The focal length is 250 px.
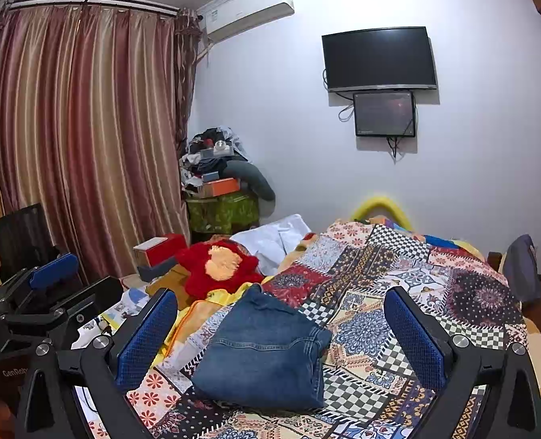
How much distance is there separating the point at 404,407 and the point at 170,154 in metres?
2.084

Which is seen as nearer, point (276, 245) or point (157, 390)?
point (157, 390)

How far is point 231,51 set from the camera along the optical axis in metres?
1.843

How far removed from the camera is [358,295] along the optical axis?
58.8 cm

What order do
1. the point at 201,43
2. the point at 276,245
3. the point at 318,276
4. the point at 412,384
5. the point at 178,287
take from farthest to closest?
the point at 201,43 → the point at 276,245 → the point at 178,287 → the point at 318,276 → the point at 412,384

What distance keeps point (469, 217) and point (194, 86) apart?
2688 mm

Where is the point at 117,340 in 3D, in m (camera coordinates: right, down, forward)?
(-0.056, 0.044, 0.069)

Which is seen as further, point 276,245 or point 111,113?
point 111,113

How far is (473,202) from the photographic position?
47.65 inches

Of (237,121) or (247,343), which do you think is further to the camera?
(237,121)

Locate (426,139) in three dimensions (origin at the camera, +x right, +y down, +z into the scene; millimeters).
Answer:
(992, -514, 1286)

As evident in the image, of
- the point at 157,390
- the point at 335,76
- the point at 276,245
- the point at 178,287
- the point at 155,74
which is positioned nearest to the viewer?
the point at 157,390

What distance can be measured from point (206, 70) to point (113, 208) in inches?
61.52

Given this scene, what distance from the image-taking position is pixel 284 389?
0.309 meters

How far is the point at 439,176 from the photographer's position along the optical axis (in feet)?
4.297

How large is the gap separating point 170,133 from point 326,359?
198.3 centimetres

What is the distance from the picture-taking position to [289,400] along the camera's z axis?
11.64 inches

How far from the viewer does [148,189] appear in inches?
69.51

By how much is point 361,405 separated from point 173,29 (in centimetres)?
278.1

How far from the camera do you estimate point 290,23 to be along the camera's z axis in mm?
1484

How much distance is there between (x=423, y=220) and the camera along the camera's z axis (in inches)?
57.28

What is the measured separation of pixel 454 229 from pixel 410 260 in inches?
39.05

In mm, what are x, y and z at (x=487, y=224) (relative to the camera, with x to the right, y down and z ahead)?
(1459, 40, 1175)
